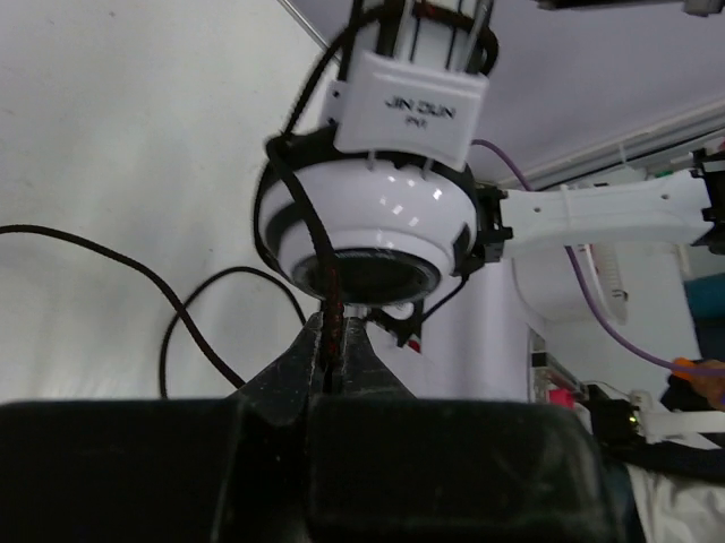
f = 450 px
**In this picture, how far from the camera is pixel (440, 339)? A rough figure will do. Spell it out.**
Six hundred thirty millimetres.

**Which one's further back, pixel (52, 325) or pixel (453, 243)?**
Pixel (52, 325).

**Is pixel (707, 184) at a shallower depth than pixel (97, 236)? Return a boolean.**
False

